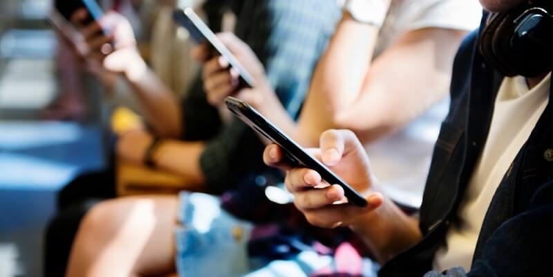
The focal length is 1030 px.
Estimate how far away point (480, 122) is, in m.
1.254
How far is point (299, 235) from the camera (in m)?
1.434
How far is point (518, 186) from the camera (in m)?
1.115
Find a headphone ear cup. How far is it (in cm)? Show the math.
Location: (496, 42)
Endpoints: (493, 14), (500, 70)
Span in the image = sqrt((500 - 493)**2 + (70 - 14)**2) = 56 px
Physical span ~ 6.5 cm
Depth = focal length * physical span / span in the image = 1030 * 6.5 / 56 = 119.6 cm
